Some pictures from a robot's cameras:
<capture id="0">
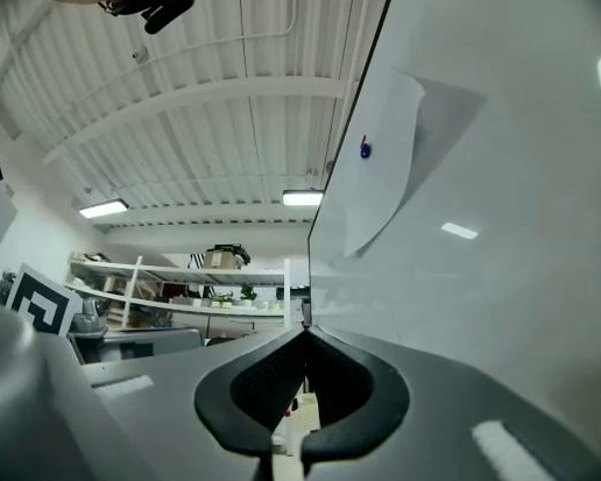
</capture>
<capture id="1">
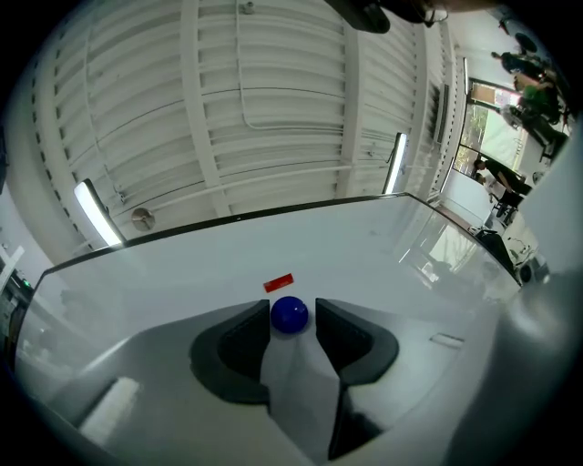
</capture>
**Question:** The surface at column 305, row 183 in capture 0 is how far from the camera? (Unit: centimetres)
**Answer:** roughly 210 cm

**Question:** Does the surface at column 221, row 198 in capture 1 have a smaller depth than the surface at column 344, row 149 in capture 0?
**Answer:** no

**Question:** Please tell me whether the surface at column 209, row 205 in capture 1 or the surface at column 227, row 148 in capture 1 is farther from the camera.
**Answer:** the surface at column 209, row 205 in capture 1

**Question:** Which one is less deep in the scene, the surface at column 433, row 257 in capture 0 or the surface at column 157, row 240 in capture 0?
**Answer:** the surface at column 433, row 257 in capture 0

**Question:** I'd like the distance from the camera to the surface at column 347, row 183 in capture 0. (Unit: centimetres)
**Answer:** roughly 39 cm

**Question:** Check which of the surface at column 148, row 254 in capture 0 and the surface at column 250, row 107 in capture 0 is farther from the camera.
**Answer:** the surface at column 148, row 254 in capture 0

